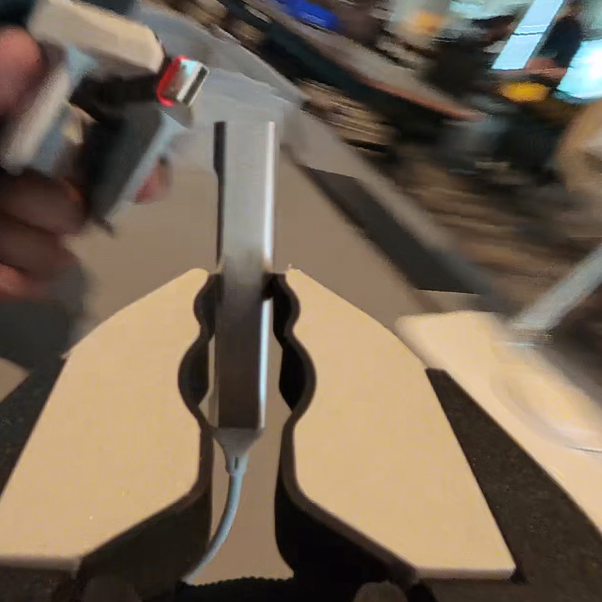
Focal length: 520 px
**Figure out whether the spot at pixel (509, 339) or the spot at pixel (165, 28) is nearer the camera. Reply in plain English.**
Of the spot at pixel (165, 28) and the spot at pixel (509, 339), the lower depth value goes to the spot at pixel (509, 339).

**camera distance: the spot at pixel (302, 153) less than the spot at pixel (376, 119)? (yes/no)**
Yes.

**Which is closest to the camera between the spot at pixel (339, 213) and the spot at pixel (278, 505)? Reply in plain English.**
When the spot at pixel (339, 213) and the spot at pixel (278, 505) are compared by distance to the camera, the closer is the spot at pixel (278, 505).

